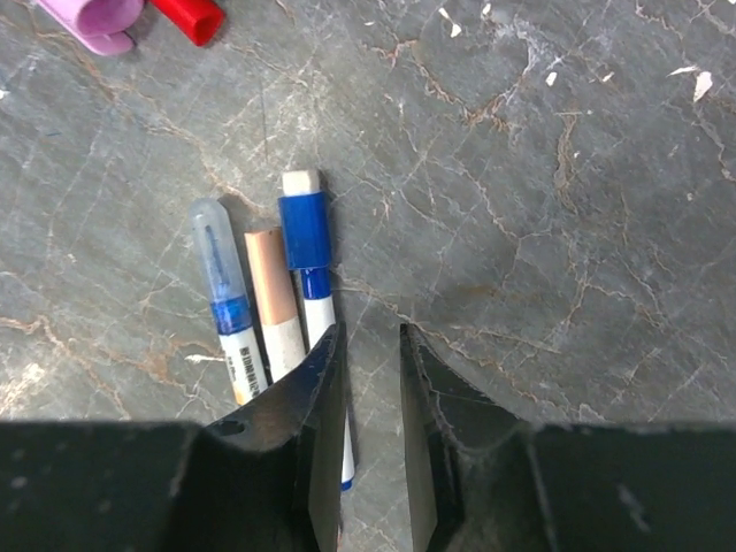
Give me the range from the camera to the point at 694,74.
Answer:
In camera coordinates, the point at 694,74 has a depth of 13.8 centimetres.
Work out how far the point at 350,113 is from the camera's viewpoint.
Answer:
From the viewpoint of this photo, the point at 350,113 is 15.4 centimetres away.
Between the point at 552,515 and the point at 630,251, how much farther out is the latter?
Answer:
The camera's distance to the point at 630,251 is greater than its distance to the point at 552,515 by 12.1 centimetres.
